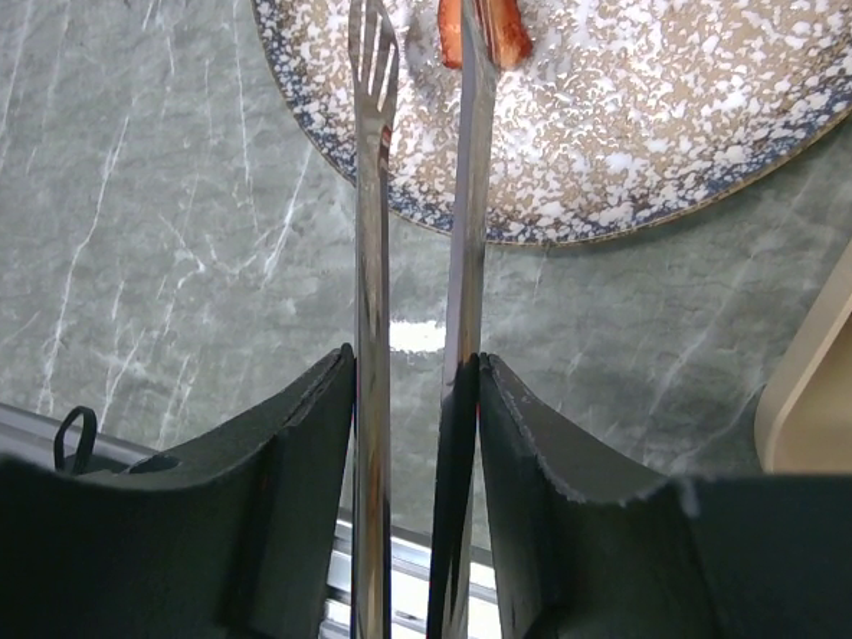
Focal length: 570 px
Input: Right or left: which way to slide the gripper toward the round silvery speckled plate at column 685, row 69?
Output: right
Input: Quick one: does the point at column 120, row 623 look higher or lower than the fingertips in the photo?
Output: lower
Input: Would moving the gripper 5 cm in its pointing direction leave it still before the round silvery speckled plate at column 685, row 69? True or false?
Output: true
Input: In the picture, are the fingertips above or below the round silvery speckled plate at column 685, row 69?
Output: below
